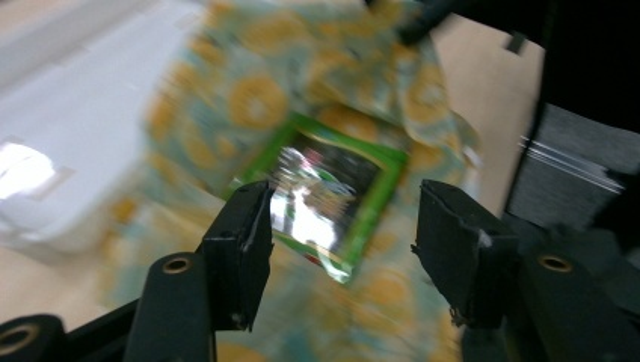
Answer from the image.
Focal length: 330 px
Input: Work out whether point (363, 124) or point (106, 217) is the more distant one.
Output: Point (363, 124)
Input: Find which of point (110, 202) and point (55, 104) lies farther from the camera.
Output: Point (55, 104)
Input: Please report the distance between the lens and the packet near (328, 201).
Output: 0.251m
